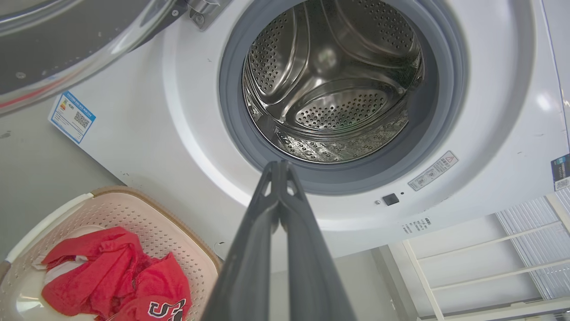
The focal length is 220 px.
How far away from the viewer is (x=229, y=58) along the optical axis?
0.311m

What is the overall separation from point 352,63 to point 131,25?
0.622m

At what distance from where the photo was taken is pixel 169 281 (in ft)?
1.296

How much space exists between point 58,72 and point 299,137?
2.259 ft

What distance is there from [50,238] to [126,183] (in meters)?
0.179

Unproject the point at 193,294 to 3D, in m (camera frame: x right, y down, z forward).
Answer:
(-0.184, 0.286, 0.446)

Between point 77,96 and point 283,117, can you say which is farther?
point 283,117

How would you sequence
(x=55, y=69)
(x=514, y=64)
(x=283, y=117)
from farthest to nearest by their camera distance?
(x=283, y=117) → (x=514, y=64) → (x=55, y=69)

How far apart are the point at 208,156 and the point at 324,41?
46.2 cm

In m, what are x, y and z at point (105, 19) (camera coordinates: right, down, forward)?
(-0.114, -0.087, 0.136)

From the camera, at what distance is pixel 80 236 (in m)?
0.370

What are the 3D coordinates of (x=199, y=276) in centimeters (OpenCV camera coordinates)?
(-17.2, 25.1, 45.1)

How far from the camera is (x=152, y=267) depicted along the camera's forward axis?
15.50 inches

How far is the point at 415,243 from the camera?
1648 millimetres

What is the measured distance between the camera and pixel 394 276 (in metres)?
1.542

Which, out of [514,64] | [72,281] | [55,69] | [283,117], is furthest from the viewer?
[283,117]

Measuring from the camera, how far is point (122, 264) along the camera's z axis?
365 millimetres

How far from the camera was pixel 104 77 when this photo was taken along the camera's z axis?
13.38 inches

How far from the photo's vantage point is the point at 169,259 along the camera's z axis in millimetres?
422

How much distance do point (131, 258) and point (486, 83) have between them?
23.97 inches

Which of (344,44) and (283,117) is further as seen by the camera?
(283,117)

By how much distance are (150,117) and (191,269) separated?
0.319 metres

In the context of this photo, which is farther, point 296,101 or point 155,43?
point 296,101
